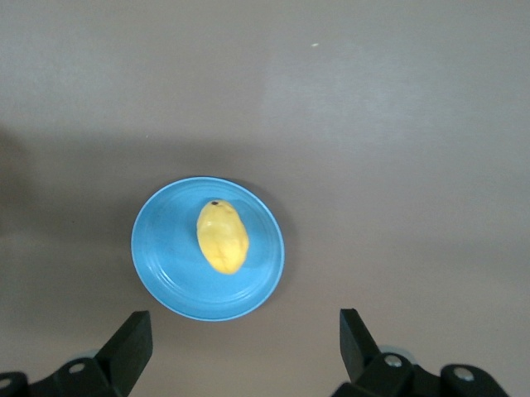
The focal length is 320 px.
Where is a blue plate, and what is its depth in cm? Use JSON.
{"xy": [174, 269], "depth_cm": 43.4}
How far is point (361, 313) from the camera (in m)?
0.438
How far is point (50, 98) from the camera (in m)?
0.399
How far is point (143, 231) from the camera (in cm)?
41.3
